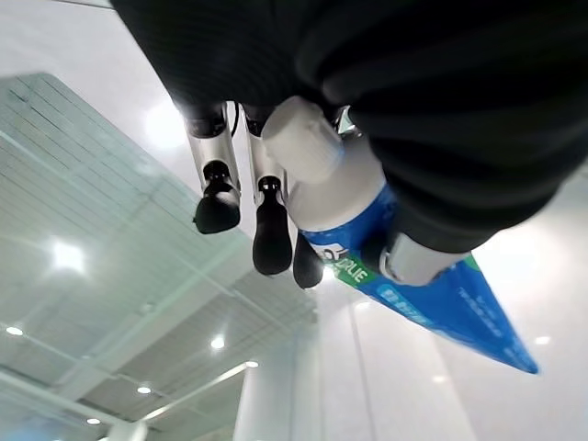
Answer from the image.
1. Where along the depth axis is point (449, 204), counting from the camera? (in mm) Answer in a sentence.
I'd say 61 mm.
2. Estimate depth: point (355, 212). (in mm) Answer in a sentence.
The camera is 102 mm from point (355, 212).
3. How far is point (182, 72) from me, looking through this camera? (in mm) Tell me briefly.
Maybe 74 mm.
